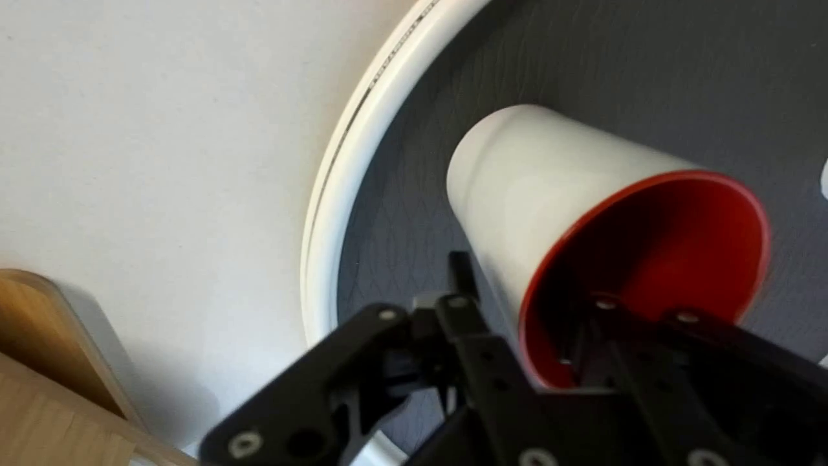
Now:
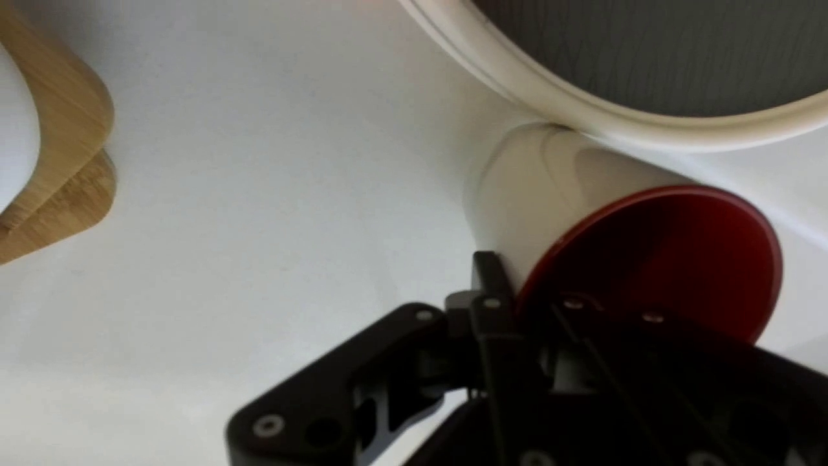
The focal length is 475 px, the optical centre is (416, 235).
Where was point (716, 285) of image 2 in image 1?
moved
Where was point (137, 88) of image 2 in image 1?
out of view
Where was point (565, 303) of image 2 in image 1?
on the gripper
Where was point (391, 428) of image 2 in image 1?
on the gripper
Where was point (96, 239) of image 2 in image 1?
out of view
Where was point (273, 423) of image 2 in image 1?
on the gripper
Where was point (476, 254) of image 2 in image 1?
on the gripper
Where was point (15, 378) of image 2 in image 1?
out of view
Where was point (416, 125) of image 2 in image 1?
out of view
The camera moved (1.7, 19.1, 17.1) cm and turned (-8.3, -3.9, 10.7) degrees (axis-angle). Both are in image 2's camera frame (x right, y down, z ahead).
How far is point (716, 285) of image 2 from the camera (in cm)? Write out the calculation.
Match in image 1: it moved, so can't triangulate
Depth by eye ≈ 16.7 cm
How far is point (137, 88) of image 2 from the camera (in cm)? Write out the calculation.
Match in image 1: out of view, so can't triangulate
Depth by eye ≈ 18.3 cm
